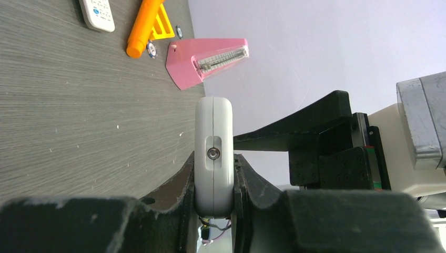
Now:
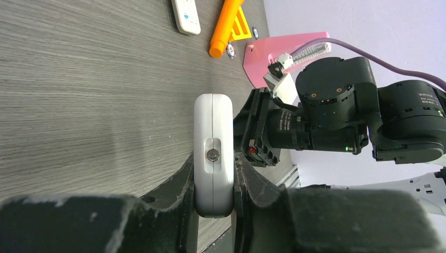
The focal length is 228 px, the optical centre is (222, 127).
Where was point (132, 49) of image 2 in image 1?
[21, 45]
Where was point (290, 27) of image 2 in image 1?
[213, 29]
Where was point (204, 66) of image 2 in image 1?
[120, 66]
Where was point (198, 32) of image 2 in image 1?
[111, 29]
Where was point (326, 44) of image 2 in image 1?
[244, 50]
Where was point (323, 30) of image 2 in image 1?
[243, 36]
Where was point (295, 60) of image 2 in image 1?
[217, 63]
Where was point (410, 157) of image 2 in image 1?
moved
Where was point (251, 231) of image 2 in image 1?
on the gripper
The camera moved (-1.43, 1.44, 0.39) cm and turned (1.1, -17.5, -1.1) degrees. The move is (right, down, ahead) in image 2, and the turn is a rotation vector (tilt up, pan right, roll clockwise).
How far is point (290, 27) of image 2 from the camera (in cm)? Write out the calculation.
Match in image 1: (213, 29)
Lens distortion: small
Without the rotation = (213, 29) rotated by (-1.1, 17.5, 1.1) degrees = (286, 31)
Shift in x = 286 - 290 = -4 px, too small to triangulate
Estimated depth ≈ 83.5 cm
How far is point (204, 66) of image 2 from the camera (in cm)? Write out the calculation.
Match in image 1: (120, 66)
Lens distortion: small
Without the rotation = (120, 66) rotated by (-1.1, 17.5, 1.1) degrees = (197, 74)
Shift in y = 74 - 66 = 8 px, too small to triangulate
Estimated depth ≈ 41.2 cm
